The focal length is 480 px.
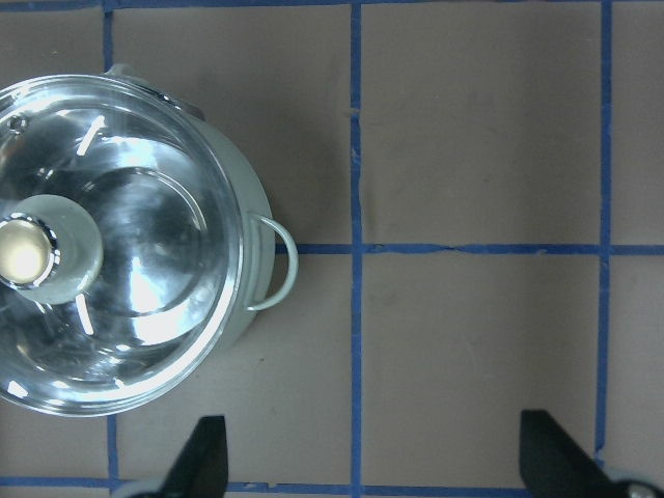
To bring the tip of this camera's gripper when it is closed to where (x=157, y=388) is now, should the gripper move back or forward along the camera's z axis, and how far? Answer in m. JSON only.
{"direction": "forward", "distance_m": 0.184}

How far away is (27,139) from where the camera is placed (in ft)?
1.22

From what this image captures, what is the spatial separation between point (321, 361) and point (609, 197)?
12.45 inches

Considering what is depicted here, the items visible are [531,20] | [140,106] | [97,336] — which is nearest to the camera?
[140,106]

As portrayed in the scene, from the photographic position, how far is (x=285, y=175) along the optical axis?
0.47m

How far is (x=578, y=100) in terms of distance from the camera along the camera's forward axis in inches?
17.88

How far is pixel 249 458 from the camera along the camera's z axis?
0.48 metres

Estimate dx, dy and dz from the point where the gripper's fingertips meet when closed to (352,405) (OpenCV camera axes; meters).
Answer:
(0.006, 0.095, 0.312)

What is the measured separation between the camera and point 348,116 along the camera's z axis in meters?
0.46

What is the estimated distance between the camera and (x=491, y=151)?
0.46 metres

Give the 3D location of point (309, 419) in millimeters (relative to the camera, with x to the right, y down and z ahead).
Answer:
(-24, 168, 474)

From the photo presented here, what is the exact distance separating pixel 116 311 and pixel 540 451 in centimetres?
39.4

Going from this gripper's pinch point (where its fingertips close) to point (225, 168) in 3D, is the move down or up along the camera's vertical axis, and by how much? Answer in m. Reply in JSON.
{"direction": "up", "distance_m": 0.115}

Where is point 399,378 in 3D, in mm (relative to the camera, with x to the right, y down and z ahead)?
(64, 125, 469)

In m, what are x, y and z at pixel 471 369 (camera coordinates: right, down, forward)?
(0.133, 0.117, 0.466)

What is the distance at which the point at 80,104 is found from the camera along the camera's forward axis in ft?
1.16

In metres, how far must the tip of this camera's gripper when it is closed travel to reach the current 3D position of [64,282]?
0.23

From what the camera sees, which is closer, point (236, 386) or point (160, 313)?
point (160, 313)

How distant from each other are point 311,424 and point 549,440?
1.245 ft

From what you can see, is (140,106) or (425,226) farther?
(425,226)

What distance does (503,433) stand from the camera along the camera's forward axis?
0.47 metres

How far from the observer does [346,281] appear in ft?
1.54

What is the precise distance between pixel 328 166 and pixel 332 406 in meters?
0.23

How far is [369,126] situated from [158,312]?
0.856 feet

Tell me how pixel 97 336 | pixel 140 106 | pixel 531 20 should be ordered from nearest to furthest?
pixel 140 106 → pixel 97 336 → pixel 531 20

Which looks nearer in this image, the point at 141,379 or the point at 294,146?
the point at 141,379

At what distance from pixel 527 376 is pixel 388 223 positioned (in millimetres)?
198
